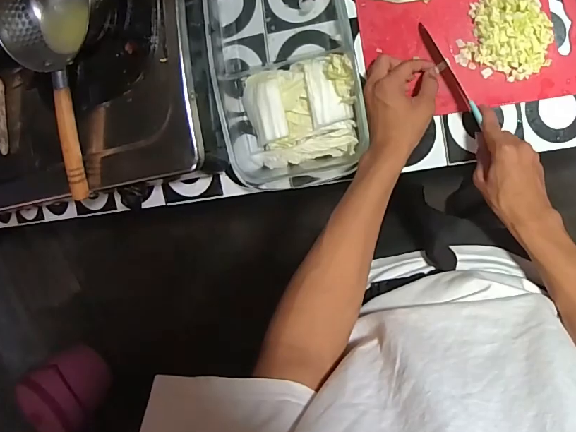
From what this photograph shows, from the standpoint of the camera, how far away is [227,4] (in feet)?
1.685

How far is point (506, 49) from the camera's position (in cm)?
42.8

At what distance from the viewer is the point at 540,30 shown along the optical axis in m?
0.408

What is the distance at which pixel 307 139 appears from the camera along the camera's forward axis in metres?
0.523

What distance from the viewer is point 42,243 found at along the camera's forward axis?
5.949ft

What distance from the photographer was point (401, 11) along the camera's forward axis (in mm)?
466

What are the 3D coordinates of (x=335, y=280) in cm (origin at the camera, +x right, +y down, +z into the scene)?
(4.1, 5.9, 39.2)

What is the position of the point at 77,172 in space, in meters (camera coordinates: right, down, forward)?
(-0.265, -0.042, 0.492)

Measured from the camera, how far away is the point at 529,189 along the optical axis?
0.388 meters

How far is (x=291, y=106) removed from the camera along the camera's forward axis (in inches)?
19.98

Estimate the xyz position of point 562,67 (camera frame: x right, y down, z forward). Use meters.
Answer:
(0.325, -0.179, 0.426)

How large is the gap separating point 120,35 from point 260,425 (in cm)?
43.7

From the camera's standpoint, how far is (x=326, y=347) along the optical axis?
0.377 m
